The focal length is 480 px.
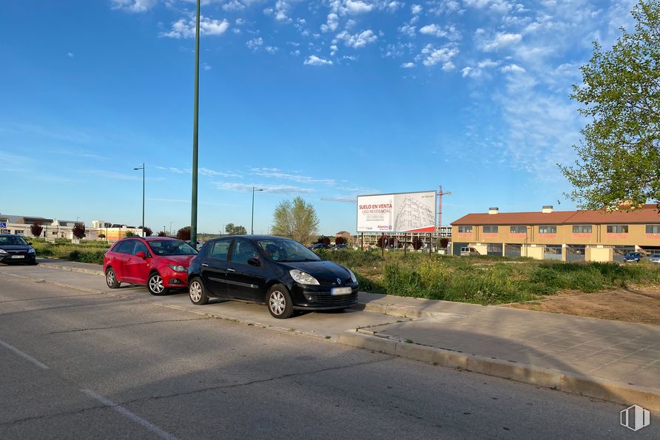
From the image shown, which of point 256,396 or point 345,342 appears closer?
point 256,396

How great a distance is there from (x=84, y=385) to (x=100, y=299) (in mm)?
7861

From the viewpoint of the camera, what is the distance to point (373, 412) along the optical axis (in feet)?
14.9

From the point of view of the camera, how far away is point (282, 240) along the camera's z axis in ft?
34.8

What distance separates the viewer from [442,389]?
5297 mm

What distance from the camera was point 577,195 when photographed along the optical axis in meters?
13.0

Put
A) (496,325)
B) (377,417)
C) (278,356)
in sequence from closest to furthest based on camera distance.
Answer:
(377,417), (278,356), (496,325)

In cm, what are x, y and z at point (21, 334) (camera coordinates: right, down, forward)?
(-496, 185, 777)

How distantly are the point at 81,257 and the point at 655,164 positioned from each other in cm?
2709

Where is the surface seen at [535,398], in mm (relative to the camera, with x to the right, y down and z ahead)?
(2161, 1877, 5078)

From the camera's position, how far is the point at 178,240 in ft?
45.4

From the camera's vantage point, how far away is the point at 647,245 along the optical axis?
64.0 meters

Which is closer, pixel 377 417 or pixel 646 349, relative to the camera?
pixel 377 417

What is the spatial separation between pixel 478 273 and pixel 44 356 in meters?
12.1

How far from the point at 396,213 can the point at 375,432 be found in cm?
2231

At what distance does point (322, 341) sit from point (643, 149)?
29.4 ft

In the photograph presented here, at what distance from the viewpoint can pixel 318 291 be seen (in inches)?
353

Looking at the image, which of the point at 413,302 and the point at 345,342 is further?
the point at 413,302

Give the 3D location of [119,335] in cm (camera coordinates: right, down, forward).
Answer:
(-343, 188, 787)

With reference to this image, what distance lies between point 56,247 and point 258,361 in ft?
115

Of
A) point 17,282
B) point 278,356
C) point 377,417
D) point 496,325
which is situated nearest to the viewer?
point 377,417

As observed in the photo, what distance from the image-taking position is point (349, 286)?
30.7 feet

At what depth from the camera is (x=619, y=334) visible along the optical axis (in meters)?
7.64
